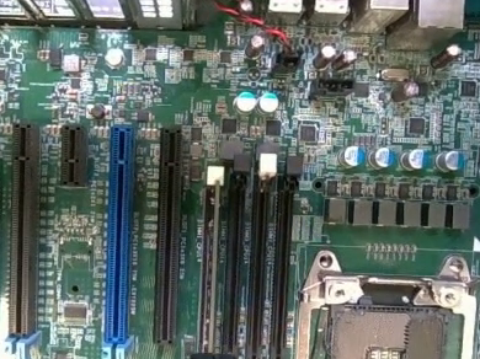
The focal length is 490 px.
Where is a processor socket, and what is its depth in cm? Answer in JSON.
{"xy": [387, 353], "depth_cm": 20.6}
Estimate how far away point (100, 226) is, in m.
0.208
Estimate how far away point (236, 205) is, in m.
0.203
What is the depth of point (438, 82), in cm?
20.1
